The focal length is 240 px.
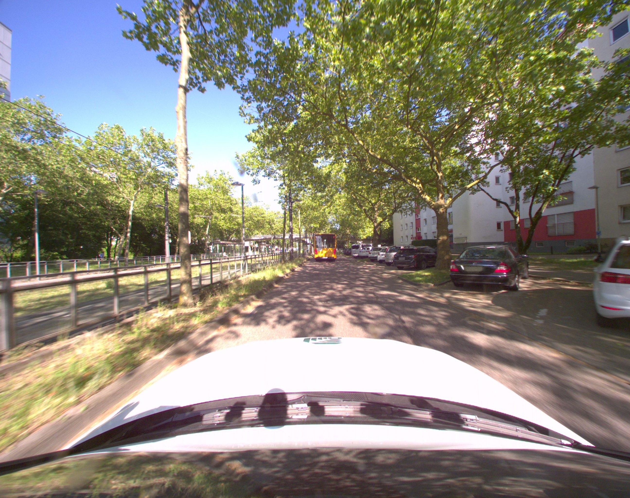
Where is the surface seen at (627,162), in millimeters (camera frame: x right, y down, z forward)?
(23082, -6292, 17653)

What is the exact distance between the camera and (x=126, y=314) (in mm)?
4625

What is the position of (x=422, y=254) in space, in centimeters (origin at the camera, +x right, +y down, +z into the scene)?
(629, 44, 1445)

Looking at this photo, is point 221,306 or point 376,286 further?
point 376,286

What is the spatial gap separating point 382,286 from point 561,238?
2438 cm

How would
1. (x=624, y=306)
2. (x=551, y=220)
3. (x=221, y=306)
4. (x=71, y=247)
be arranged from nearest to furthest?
(x=624, y=306), (x=221, y=306), (x=551, y=220), (x=71, y=247)

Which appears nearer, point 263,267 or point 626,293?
point 626,293

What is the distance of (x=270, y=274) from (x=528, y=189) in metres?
16.1

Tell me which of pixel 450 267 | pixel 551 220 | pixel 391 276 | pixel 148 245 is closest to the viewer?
pixel 450 267

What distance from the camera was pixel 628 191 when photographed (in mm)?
17666

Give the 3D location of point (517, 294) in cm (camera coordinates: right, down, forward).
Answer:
(561, 131, 668)

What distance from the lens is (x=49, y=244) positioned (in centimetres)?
3226

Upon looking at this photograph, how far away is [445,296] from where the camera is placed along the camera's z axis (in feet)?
22.8

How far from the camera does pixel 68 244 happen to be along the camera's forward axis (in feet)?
108

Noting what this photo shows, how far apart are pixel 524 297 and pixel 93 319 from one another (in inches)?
375

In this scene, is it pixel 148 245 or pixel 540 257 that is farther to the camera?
pixel 148 245

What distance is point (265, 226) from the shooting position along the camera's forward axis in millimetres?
65030

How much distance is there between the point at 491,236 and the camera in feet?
92.2

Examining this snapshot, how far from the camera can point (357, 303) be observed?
20.8ft

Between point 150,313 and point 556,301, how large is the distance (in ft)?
30.3

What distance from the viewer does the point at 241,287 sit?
8.14 m

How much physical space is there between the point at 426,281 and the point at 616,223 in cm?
2147

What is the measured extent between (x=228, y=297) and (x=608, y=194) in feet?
94.8
